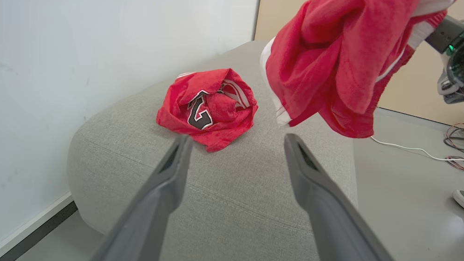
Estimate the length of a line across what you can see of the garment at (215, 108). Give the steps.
Real size ≈ 16.4 cm
Edges: (172, 84), (250, 127)
Apparent size = √((250 - 172)² + (127 - 84)²) = 89 px
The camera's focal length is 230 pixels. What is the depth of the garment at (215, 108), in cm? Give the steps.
Distance from the camera = focal length × real size / apparent size = 230 × 16.4 / 89 = 42.4 cm
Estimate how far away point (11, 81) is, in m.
0.412
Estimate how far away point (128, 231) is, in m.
0.062
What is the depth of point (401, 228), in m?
0.686
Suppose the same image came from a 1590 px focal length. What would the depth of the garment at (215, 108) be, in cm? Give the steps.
Distance from the camera = focal length × real size / apparent size = 1590 × 16.4 / 89 = 293.0 cm
